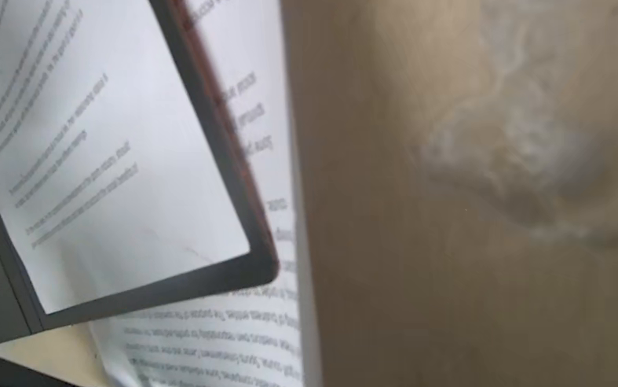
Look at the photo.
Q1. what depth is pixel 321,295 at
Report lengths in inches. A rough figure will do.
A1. Estimated at 5 in.

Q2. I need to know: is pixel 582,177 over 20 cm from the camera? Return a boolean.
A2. False

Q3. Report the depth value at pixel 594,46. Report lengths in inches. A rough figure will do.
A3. I'd estimate 3 in.

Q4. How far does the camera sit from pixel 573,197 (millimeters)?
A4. Pixel 573,197 sits about 75 mm away.

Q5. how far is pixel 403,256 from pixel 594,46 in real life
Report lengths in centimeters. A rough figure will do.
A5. Close to 5 cm.

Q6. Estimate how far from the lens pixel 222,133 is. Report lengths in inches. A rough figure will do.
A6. I'd say 5 in.

